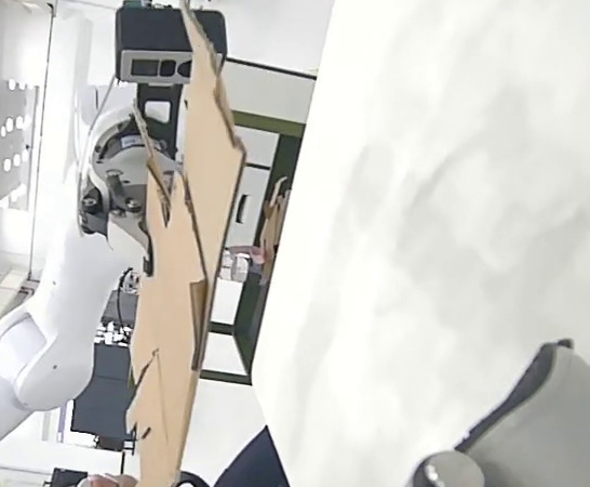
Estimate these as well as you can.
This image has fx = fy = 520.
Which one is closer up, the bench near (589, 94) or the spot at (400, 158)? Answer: bench near (589, 94)
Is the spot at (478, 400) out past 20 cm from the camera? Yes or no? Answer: yes
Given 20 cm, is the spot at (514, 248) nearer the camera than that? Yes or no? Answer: no
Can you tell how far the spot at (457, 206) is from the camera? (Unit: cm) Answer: 41
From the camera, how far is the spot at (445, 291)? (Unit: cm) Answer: 40
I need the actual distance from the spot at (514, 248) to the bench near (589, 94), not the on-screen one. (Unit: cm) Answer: 9
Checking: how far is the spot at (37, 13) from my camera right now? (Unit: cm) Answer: 673
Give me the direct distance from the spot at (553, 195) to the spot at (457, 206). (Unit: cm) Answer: 9
